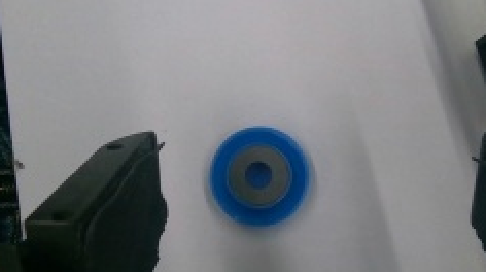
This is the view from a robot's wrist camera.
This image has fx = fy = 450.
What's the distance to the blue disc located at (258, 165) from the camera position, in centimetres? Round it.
Around 13 centimetres.

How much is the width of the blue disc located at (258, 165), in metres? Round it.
It's about 0.03 metres across.

